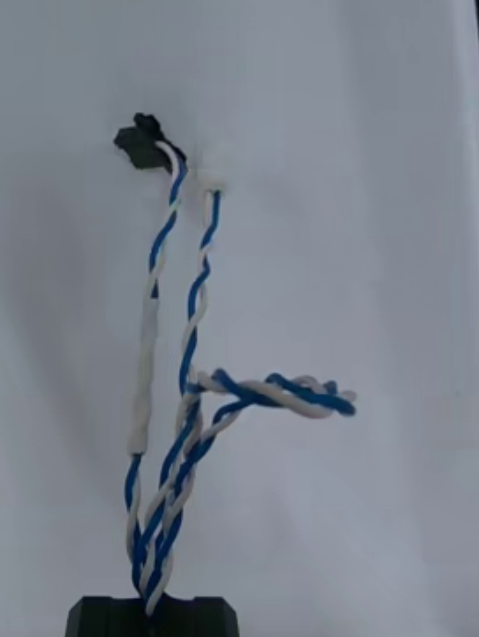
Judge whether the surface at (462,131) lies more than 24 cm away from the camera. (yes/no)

no

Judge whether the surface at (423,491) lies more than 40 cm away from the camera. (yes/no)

no

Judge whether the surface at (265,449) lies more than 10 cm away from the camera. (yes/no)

yes

